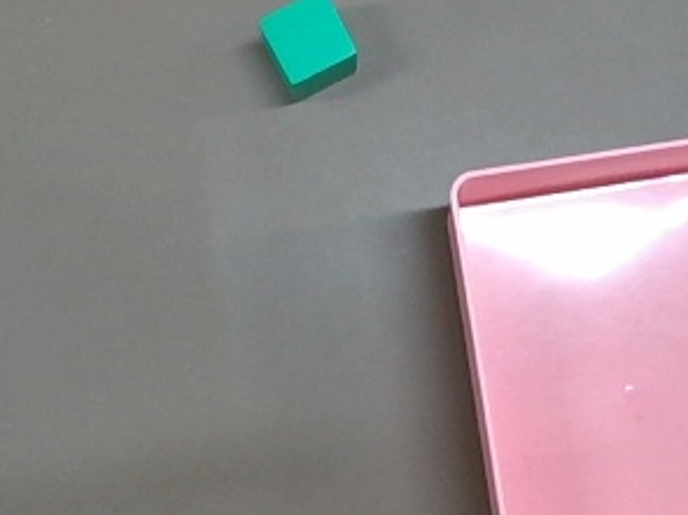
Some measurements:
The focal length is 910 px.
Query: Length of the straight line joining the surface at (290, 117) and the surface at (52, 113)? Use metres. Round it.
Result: About 0.17 m, straight-line.
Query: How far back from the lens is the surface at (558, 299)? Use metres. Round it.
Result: Roughly 0.64 m.
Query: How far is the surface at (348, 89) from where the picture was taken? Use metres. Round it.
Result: That's 0.65 m.
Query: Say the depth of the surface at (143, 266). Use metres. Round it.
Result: Approximately 0.64 m.
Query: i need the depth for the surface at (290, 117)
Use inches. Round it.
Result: I'd say 26 in.
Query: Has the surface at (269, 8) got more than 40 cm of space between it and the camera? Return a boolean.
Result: true
